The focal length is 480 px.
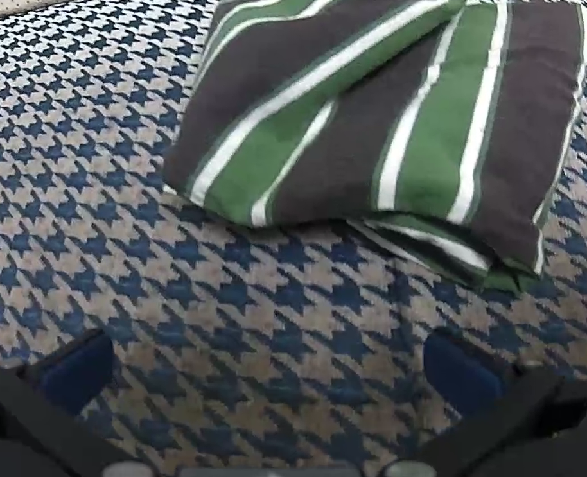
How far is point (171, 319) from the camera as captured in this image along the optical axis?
0.656 ft

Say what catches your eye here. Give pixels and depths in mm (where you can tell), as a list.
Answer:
- striped garment (380, 113)
- houndstooth cover (1, 196): 250 mm

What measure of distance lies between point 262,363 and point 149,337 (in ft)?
0.164

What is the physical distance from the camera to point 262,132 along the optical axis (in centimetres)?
20.5

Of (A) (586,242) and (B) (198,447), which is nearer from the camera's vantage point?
(B) (198,447)

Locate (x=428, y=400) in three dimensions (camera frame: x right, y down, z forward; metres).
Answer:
(0.051, 0.061, 0.169)

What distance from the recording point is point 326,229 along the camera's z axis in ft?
0.710

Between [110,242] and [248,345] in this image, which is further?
[110,242]

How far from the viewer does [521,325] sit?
0.182 m

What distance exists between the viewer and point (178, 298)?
0.205 metres

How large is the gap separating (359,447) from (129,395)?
93mm

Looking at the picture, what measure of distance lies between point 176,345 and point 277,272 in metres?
0.053

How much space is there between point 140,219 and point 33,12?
31.7 centimetres

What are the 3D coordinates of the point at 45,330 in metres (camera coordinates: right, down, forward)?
(-0.114, 0.044, 0.199)

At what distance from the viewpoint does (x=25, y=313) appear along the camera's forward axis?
8.07 inches

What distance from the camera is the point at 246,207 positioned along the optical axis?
0.686 feet

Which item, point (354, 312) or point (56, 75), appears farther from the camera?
point (56, 75)

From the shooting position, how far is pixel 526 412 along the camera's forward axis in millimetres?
74
